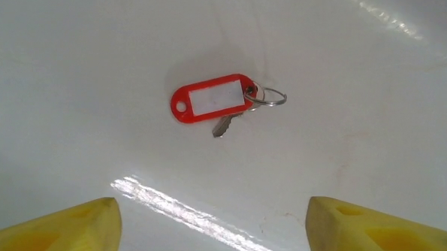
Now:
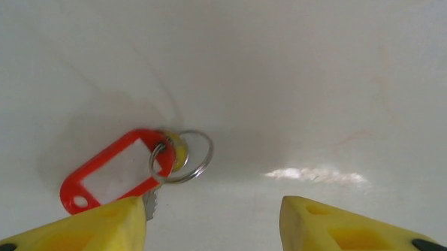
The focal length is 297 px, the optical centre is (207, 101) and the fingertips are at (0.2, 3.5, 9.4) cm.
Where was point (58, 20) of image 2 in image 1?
out of view
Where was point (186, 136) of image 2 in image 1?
[267, 91]
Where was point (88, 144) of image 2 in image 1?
[205, 72]
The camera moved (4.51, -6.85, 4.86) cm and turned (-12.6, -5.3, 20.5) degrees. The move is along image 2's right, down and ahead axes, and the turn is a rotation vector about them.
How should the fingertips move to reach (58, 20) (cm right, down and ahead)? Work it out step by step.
Same point in image 1: out of view, so can't triangulate
Depth: about 9.7 cm
Right of the camera = (x - centre x) * depth / focal length = (58 - 207) * 9.7 / 297 = -4.9 cm
Down from the camera = (y - centre y) * depth / focal length = (20 - 101) * 9.7 / 297 = -2.6 cm
Offset = (right, down, depth) - fingertips = (-4.9, -2.6, 9.7) - (0.2, 3.5, 9.4) = (-5.1, -6.1, 0.3) cm
Between the fingers? no
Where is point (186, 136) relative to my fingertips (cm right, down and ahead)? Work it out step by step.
Same point in image 1: (267, 91)
Lens distortion: small
Corrected for the turn = (267, 91) rotated by (12.6, 5.3, -20.5) degrees = (279, -3)
Parallax in y = -3 - 136 = -139 px
Pixels from centre = -3 - 101 = -104 px
Depth = (focal length * move down - pixels from centre * move ahead) / parallax = (297 * (-6.85) - (-104) * 4.86) / (-139) = (-2034.45 - (-505.44)) / (-139) = -1529.01 / (-139) = 11.0 cm
Right of the camera = (x - centre x) * depth / focal length = (186 - 207) * 11.0 / 297 = -0.8 cm
Down from the camera = (y - centre y) * depth / focal length = (136 - 101) * 11.0 / 297 = 1.3 cm
Offset = (right, down, depth) - fingertips = (-0.8, 1.3, 11.0) - (0.2, 3.5, 9.4) = (-1.0, -2.2, 1.6) cm
Between the fingers? no
